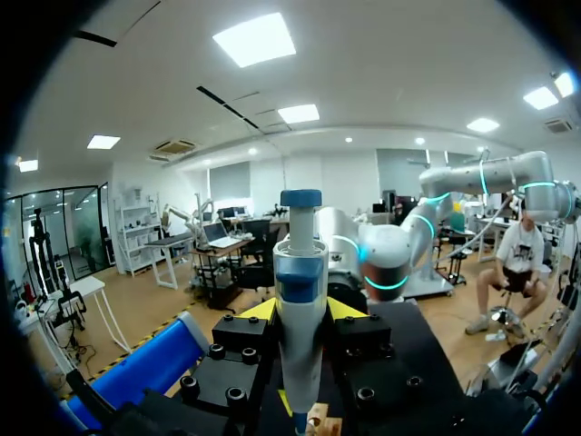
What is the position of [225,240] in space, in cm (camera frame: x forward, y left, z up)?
(225.2, 90.9, -16.0)

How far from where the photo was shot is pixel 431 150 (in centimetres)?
438.2

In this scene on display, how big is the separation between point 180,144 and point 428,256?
4.701m

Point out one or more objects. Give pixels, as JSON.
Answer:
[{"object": "upright pipette", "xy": [300, 272]}]

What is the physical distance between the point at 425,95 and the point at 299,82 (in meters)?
1.785

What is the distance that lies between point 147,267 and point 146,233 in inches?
31.29

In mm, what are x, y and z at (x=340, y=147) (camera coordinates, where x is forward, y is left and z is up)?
(4752, -1100, 2119)

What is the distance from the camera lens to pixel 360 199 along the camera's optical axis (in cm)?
500.2

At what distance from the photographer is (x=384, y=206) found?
4736 millimetres

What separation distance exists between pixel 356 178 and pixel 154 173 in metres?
5.448

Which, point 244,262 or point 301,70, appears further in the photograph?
point 244,262

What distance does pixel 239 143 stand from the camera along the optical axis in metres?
3.725

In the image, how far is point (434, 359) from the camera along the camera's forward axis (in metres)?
0.336

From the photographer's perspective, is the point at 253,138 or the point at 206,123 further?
the point at 253,138

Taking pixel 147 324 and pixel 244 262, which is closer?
pixel 147 324

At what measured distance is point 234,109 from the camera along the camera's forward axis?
2349 mm

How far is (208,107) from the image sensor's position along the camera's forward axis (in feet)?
6.872

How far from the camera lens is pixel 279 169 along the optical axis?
5.322 m
